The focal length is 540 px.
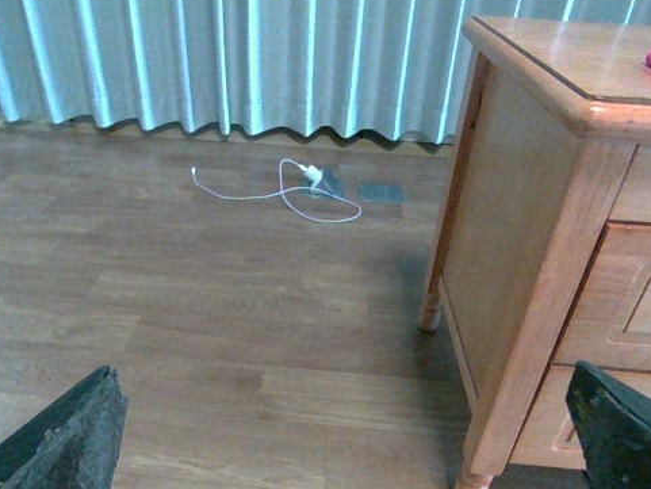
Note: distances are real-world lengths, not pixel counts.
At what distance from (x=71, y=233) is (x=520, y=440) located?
1021 mm

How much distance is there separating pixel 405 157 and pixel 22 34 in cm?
122.3

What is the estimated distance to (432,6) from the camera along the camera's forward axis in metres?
1.596

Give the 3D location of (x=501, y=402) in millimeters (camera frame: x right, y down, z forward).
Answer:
(179, 162, 554)

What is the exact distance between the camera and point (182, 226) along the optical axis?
4.142 feet

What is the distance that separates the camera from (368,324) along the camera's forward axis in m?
1.002

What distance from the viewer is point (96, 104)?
65.61 inches

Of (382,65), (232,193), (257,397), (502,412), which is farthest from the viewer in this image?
(382,65)

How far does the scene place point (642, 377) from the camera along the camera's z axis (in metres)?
0.533

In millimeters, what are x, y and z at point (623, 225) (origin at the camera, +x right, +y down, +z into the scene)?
(239, -15, 452)

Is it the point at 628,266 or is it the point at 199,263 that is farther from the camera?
the point at 199,263

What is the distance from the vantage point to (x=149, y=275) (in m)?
1.074

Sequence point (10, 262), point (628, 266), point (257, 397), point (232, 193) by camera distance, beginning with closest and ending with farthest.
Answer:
point (628, 266)
point (257, 397)
point (10, 262)
point (232, 193)

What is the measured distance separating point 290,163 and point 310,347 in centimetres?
82.7

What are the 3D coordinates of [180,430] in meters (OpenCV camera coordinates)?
(-0.209, 0.267, 0.751)

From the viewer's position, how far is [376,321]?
101.2cm

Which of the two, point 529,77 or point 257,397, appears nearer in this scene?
point 529,77

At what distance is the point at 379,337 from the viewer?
0.973 m

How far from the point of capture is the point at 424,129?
1.807 meters

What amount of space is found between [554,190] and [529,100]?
12.7 cm

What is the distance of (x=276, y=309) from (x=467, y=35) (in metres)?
0.558

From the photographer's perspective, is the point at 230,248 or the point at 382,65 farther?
the point at 382,65

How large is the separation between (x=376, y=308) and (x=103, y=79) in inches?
46.28
